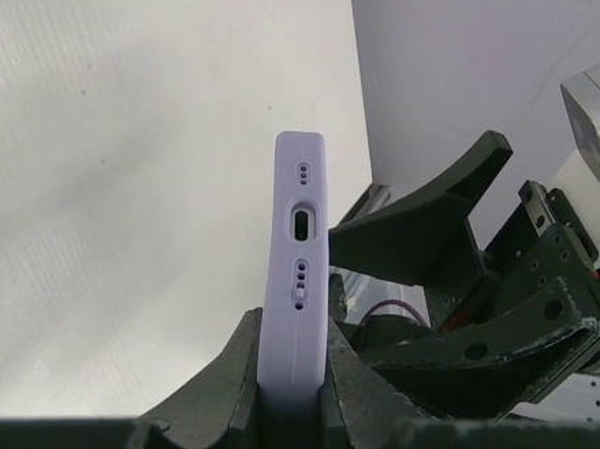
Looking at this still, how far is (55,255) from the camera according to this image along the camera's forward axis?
31.8 centimetres

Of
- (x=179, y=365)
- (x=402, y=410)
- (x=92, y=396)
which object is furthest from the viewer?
(x=179, y=365)

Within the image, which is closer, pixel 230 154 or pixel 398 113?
pixel 230 154

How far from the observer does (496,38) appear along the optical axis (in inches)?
24.49

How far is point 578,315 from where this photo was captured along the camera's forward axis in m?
0.176

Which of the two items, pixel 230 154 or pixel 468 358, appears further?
pixel 230 154

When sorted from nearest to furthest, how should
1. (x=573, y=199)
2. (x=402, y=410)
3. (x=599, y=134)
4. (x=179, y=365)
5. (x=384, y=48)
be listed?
1. (x=402, y=410)
2. (x=599, y=134)
3. (x=573, y=199)
4. (x=179, y=365)
5. (x=384, y=48)

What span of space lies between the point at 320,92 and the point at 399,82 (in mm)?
131

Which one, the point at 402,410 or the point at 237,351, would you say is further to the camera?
the point at 237,351

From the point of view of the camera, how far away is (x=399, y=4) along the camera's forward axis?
0.648 m

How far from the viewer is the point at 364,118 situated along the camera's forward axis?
2.430 ft

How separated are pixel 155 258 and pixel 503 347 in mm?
274

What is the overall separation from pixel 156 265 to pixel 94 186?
8.3 centimetres

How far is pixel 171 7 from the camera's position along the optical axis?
38.9 centimetres

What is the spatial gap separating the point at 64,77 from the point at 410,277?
230mm

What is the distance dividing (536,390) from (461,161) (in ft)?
0.420

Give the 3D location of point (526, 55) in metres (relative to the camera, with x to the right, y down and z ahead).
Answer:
(0.256, -0.191, 0.616)

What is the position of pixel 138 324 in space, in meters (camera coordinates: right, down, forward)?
(-0.118, 0.073, 0.388)

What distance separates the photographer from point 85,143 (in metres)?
0.331

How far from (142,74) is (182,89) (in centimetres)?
4.2

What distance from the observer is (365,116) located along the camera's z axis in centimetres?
73.7

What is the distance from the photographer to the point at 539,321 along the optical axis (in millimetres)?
187

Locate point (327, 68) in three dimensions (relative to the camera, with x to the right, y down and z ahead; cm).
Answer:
(3.1, -17.7, 62.6)
